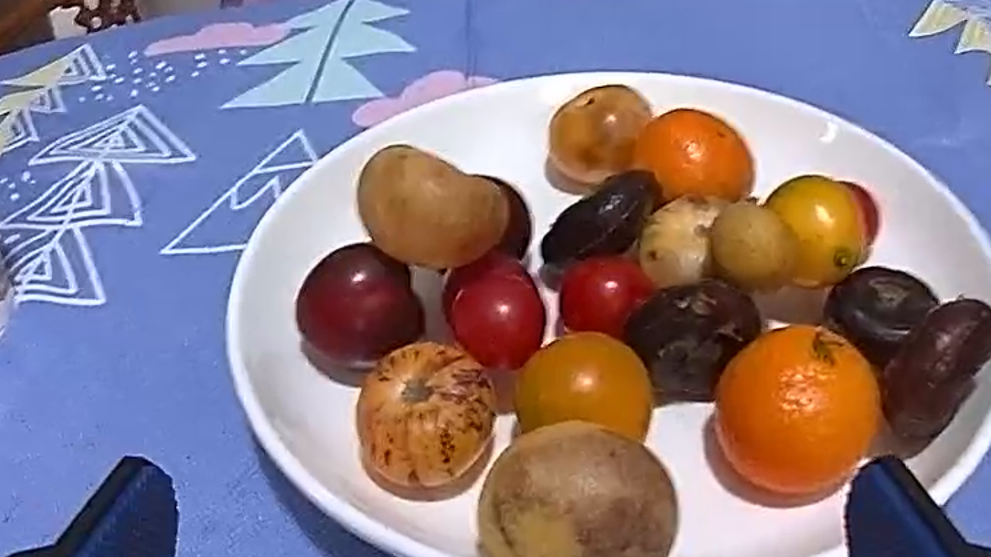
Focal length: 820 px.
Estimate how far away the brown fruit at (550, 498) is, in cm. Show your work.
True span ≈ 4.3 cm
Edge pixels: (482, 491), (678, 511)
Span in the image = √((678 − 482)² + (511 − 491)²) = 197 px
Distance = focal length × true span ÷ span in the image = 820 × 4.3 ÷ 197 = 17.9 cm
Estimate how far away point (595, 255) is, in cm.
26.5
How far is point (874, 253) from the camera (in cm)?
29.1
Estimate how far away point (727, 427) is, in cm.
20.6
